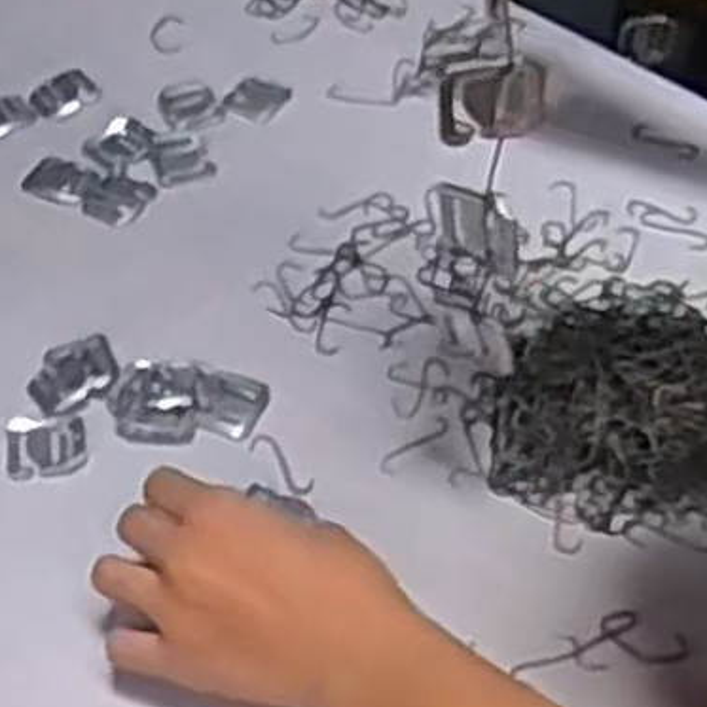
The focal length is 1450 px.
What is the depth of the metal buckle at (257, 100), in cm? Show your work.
Opposite edges: (229, 91), (283, 108)
Actual span ≈ 3.1 cm
Span in pixels = sqrt((283 - 229)^2 + (108 - 91)^2) = 57 px
Depth = focal length * actual span / span in pixels = 1450 * 3.1 / 57 = 78.9 cm
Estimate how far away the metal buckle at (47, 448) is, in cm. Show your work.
Opposite edges: (5, 448), (88, 448)
Actual span ≈ 3.7 cm
Span in pixels = 88 - 5 = 83 px
Depth = focal length * actual span / span in pixels = 1450 * 3.7 / 83 = 64.6 cm
